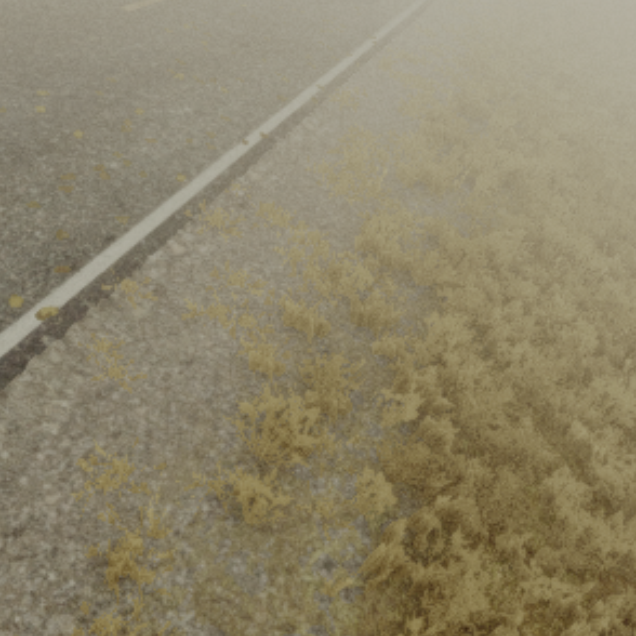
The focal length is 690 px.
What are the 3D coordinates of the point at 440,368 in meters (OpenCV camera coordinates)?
(1.31, 0.48, 7.39)

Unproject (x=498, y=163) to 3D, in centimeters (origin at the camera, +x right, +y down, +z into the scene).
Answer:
(308, -265, 1126)

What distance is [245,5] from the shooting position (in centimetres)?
1368

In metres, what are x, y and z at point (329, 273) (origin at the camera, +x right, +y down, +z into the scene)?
(0.16, -0.57, 8.17)

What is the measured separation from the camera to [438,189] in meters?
10.4

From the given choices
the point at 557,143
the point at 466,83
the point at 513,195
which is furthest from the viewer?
the point at 466,83

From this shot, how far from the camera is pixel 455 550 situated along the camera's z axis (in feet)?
18.9

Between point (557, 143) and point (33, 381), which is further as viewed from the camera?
point (557, 143)

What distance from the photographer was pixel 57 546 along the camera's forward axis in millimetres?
5391

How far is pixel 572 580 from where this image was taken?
6402 millimetres

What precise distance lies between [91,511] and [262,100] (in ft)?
23.7

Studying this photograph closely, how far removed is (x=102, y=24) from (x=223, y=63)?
2.05 m

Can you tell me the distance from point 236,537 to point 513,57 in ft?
47.0

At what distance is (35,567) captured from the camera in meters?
5.26

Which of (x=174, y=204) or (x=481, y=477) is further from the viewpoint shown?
(x=174, y=204)

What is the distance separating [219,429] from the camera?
640 cm

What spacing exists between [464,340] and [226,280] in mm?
2679

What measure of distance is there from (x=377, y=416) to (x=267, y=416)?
4.61ft

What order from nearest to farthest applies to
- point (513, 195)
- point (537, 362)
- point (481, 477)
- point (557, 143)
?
point (481, 477) < point (537, 362) < point (513, 195) < point (557, 143)

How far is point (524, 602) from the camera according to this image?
19.6 ft

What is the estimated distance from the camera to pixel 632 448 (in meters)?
7.36

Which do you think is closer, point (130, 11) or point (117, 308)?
point (117, 308)

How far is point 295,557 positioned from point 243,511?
1.72 feet
